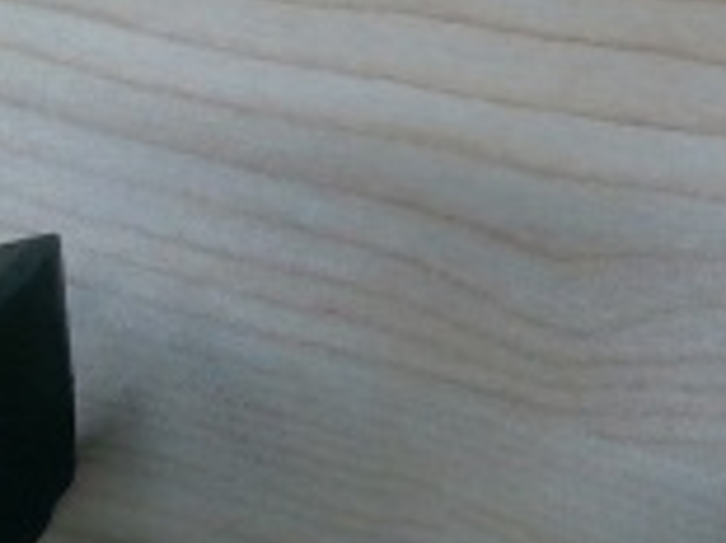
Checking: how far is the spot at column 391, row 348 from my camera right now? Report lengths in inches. roughly 4.2in
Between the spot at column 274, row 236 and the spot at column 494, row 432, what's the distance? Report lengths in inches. roughly 1.3in
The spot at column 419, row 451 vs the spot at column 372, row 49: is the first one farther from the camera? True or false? false
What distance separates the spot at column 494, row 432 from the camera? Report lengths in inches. roughly 4.0in
